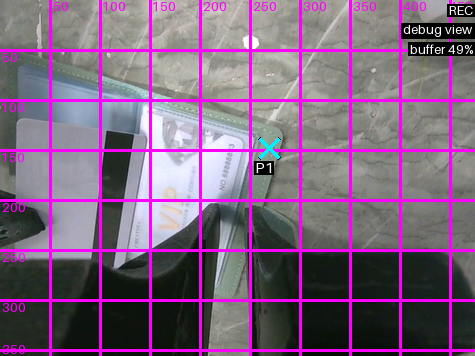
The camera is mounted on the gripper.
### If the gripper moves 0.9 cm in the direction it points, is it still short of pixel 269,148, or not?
Yes

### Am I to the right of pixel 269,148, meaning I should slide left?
No

